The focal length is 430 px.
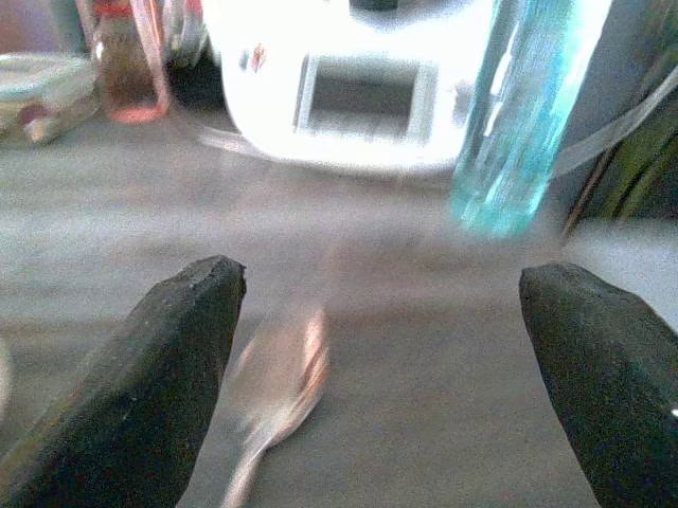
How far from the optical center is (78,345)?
0.205 meters

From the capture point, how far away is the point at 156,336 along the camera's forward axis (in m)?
0.066

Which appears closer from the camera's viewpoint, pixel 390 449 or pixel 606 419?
pixel 606 419

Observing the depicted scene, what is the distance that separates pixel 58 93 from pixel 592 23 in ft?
1.553

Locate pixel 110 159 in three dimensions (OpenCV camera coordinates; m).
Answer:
(-0.210, -0.079, 0.387)

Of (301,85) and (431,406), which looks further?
(301,85)

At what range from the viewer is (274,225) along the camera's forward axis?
0.312 metres

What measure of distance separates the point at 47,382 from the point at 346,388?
0.132m

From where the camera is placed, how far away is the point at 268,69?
1.232 ft

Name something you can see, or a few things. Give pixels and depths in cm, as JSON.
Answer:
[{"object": "spoon", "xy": [278, 380], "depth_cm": 19.8}]

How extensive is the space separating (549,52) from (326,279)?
0.602 ft

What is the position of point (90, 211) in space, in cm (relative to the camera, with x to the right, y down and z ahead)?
(-18.2, -2.6, 31.0)

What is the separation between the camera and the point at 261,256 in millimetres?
279

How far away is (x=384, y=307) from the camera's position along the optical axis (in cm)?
24.7

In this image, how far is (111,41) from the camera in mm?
458

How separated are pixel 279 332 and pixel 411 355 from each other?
69 mm

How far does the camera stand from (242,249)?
284 mm

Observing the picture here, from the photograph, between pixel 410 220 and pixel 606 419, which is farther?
pixel 410 220
